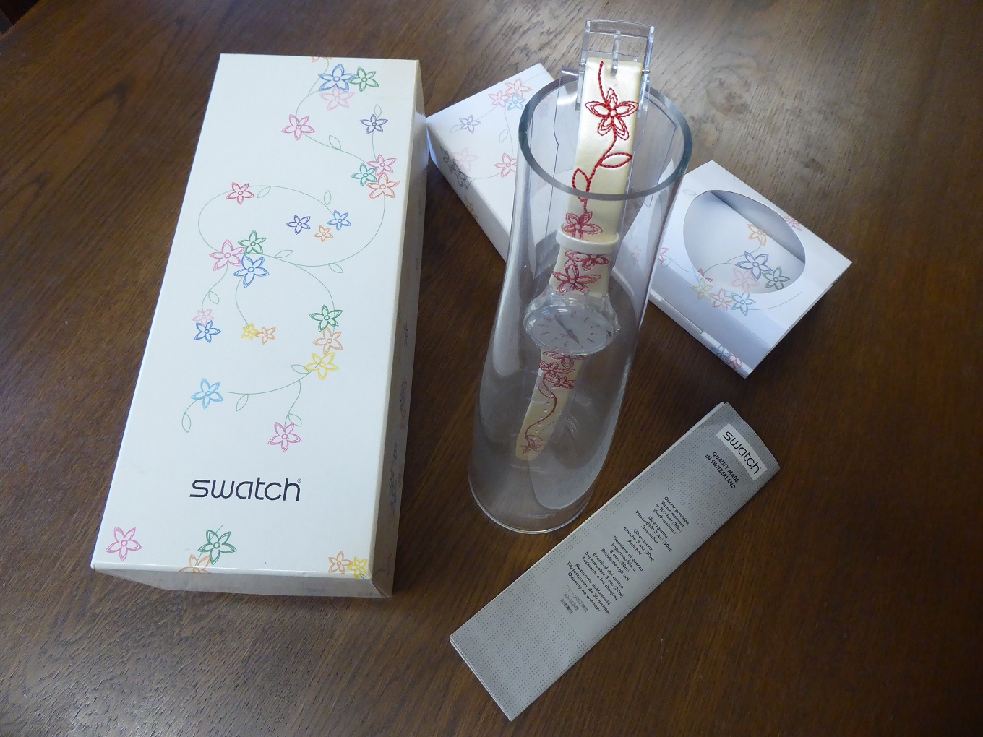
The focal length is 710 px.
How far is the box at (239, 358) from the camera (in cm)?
37.6
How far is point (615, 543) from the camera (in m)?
0.351
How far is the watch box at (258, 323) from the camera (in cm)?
37.6
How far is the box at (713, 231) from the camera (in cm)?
49.0
